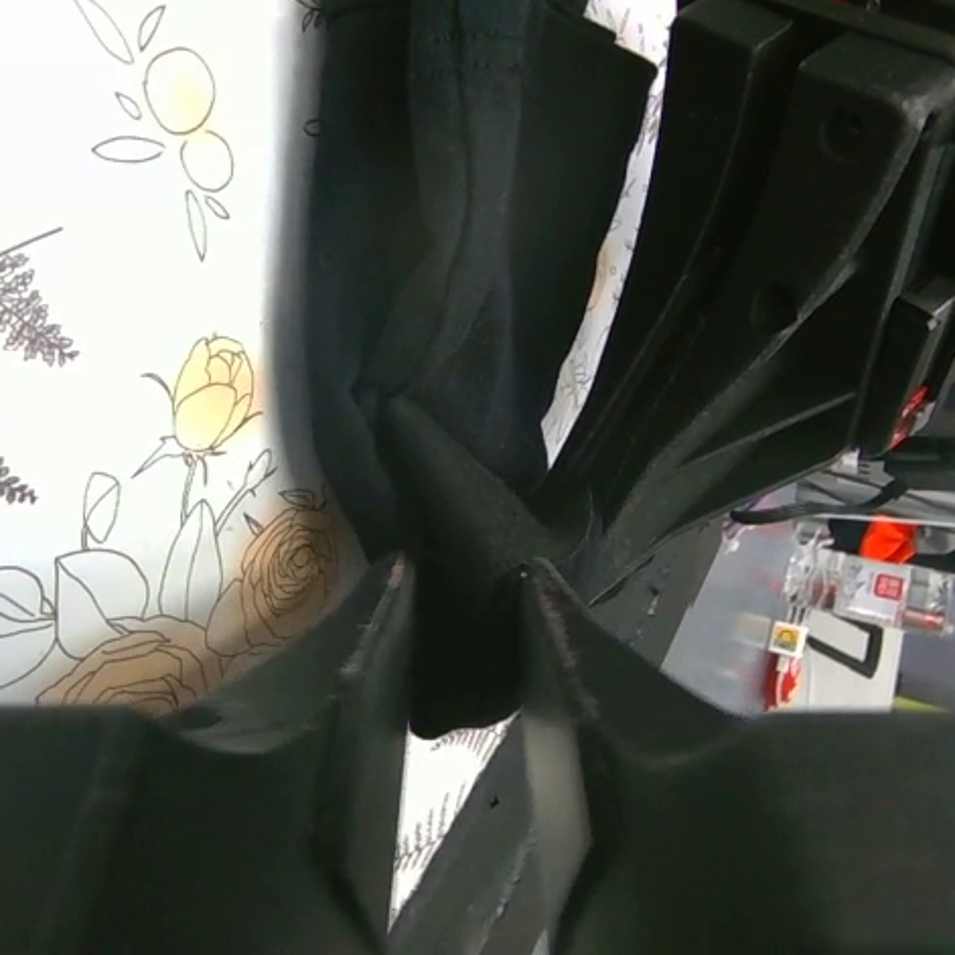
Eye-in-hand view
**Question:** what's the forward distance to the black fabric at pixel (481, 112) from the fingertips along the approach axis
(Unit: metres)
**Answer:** 0.070 metres

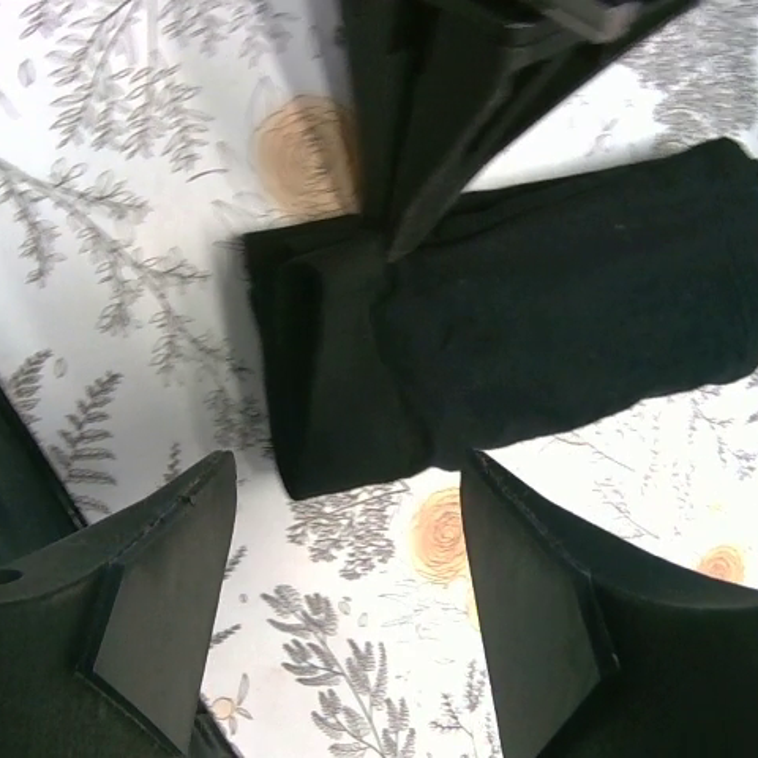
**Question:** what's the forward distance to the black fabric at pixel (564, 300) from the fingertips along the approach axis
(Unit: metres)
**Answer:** 0.087 metres

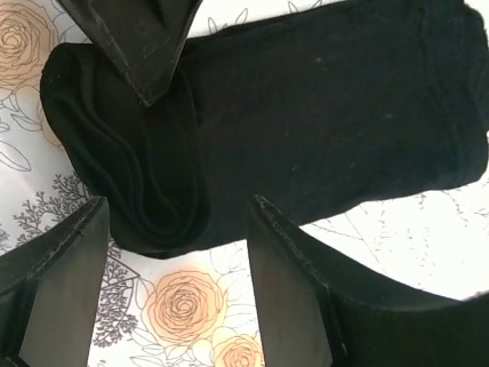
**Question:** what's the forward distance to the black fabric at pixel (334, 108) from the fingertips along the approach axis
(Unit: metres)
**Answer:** 0.068 metres

